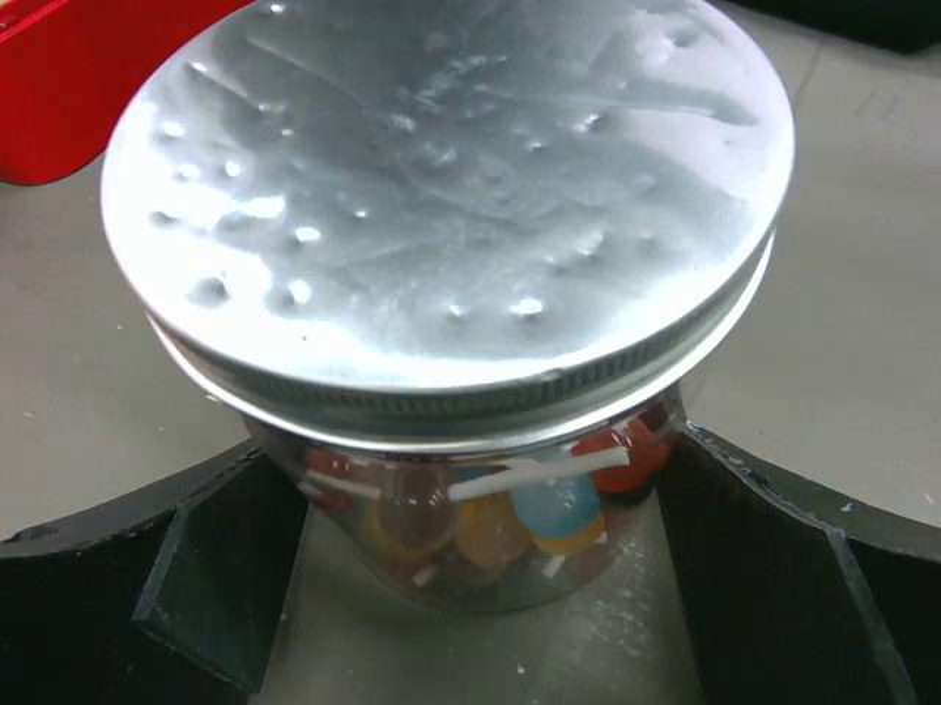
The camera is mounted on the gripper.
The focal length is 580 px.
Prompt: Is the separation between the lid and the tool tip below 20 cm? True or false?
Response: true

